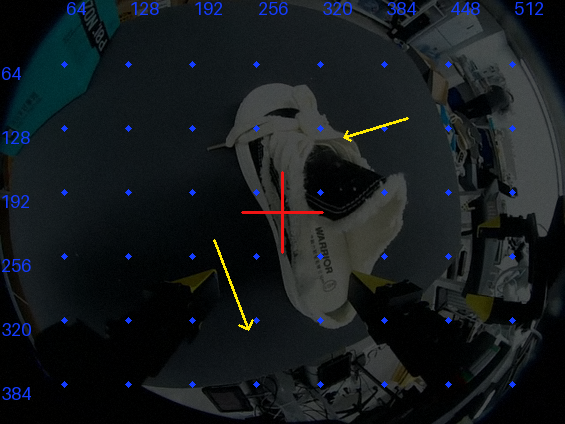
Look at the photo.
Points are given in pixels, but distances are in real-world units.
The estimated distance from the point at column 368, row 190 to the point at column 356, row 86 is 0.272 meters.
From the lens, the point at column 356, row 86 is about 0.247 meters away.
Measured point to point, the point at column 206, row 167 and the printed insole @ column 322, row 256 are 0.149 meters apart.
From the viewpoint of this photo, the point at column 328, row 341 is 0.210 meters away.
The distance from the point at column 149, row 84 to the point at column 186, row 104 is 0.075 meters.
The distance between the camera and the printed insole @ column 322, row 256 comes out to 0.182 meters.
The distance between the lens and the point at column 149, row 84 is 0.152 meters.
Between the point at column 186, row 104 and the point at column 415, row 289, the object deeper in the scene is the point at column 186, row 104.
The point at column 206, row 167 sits 0.176 meters from the camera.
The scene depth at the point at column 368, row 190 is 0.077 meters.
